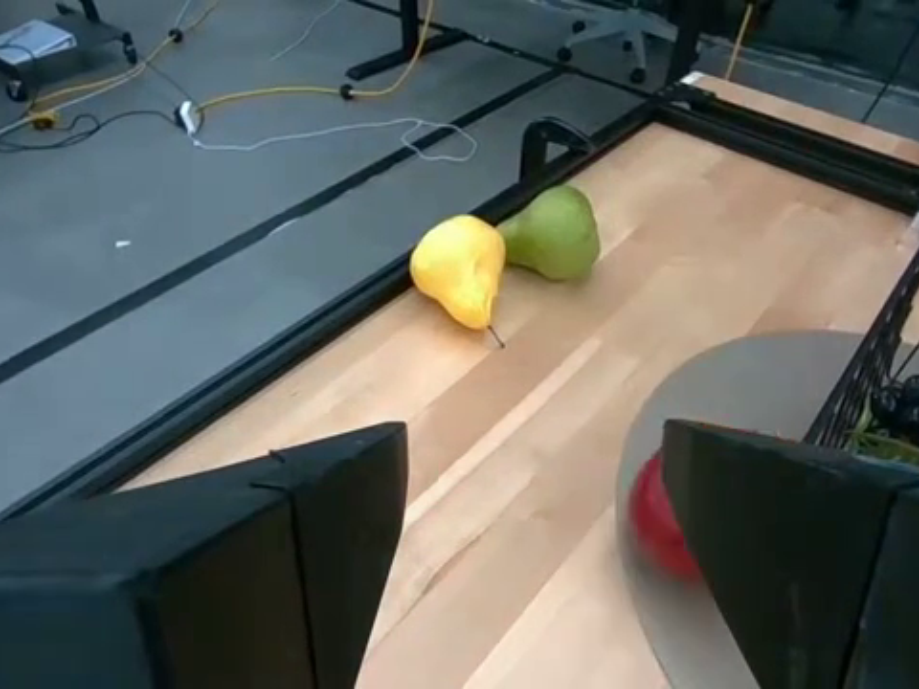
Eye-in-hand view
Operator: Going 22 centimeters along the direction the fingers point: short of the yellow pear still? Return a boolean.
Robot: true
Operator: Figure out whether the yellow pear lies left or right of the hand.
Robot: left
